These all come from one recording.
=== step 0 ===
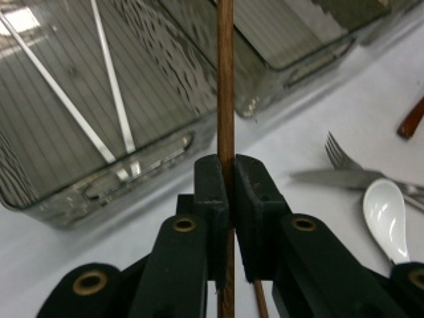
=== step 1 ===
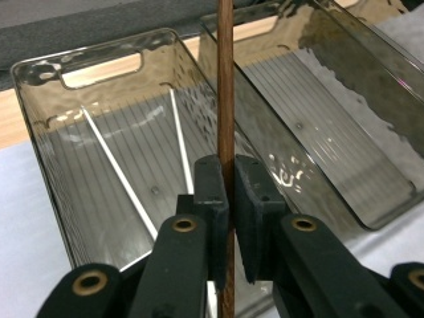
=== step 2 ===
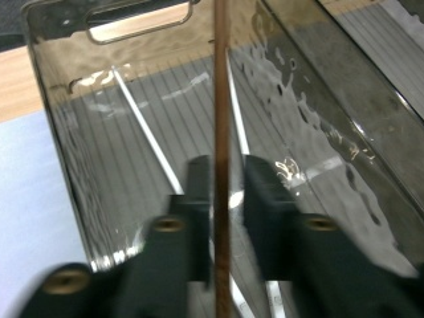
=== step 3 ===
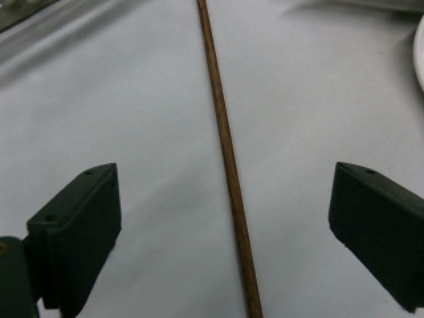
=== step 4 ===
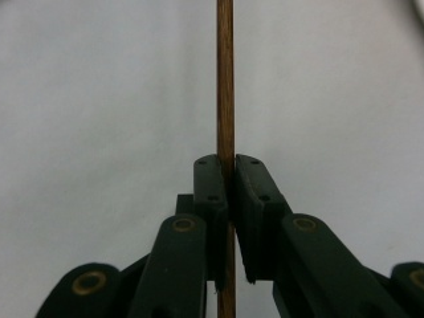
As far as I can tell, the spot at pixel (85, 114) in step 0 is 25 cm from the camera.
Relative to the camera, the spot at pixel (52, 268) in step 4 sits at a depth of 12 cm.
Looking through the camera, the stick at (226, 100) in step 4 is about 9 cm away.
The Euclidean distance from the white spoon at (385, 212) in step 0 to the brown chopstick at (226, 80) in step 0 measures 24 cm.
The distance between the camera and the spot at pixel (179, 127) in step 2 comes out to 23 cm.
